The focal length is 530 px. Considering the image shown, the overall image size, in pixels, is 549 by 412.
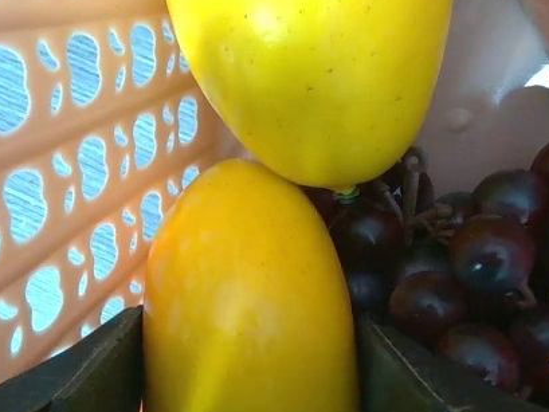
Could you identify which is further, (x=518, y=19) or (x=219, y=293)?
(x=518, y=19)

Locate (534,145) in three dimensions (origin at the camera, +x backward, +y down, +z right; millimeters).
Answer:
(-160, -18, 77)

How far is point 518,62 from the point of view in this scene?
155mm

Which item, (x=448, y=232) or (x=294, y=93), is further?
(x=448, y=232)

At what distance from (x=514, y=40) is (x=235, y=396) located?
0.124m

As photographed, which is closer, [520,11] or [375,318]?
[375,318]

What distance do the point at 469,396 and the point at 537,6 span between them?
0.101 meters

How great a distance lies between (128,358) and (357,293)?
0.062m

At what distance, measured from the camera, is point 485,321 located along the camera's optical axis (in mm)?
120

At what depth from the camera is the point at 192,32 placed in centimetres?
11.6

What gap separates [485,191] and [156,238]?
8.1 centimetres

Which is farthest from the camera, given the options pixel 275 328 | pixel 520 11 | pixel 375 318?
pixel 520 11

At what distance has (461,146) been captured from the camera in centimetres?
16.6

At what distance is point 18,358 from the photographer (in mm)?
100

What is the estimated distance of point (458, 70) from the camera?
0.532 feet

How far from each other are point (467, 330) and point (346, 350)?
0.027 m

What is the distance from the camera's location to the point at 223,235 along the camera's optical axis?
0.114m

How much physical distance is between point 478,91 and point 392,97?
61mm

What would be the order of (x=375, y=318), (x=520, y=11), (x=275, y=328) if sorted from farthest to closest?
(x=520, y=11) → (x=375, y=318) → (x=275, y=328)

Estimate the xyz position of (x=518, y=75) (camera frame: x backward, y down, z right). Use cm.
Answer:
(-15.6, -3.7, 7.0)

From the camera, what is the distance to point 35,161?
9.8cm

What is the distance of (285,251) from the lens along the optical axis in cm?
11.5

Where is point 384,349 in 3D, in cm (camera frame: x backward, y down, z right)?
(-11.1, 3.1, 2.4)
